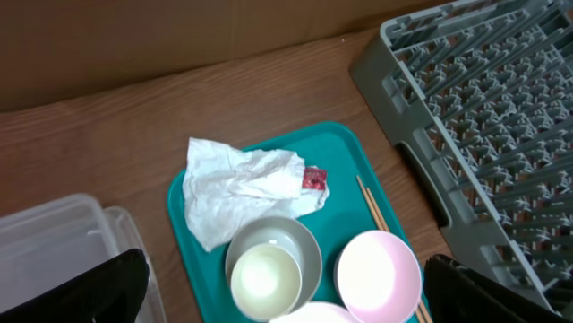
Question: Which way to the white napkin near (242, 185) from the tool tip, left or right?
Answer: left

Question: Along the approach vector, what's the offset from the TCP to the white napkin near (242, 185) (centimetres)? A rough figure will do.
Answer: 26 cm

